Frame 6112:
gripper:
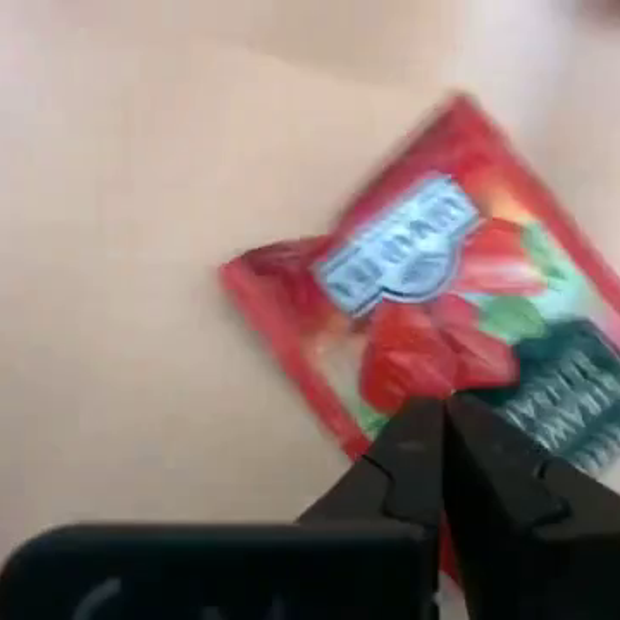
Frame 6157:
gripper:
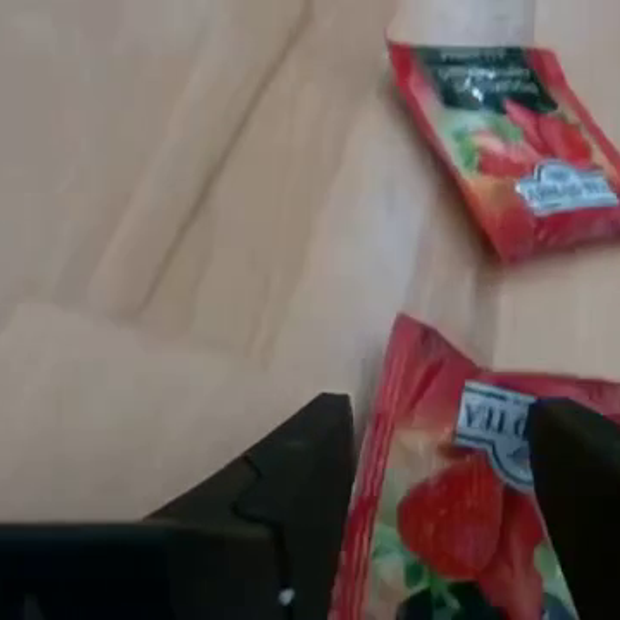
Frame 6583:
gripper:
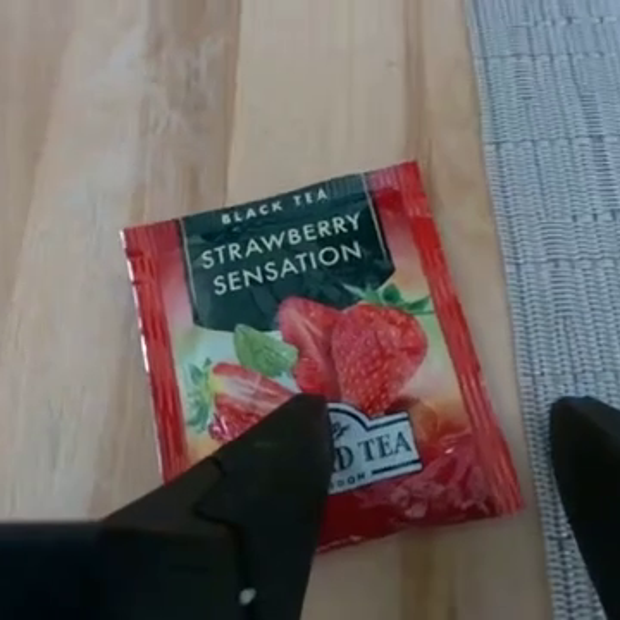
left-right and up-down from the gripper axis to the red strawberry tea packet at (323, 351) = Left: 23 mm / up: 9 mm
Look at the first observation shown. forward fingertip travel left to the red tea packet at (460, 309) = 7 mm
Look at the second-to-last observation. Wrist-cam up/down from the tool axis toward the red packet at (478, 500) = Down
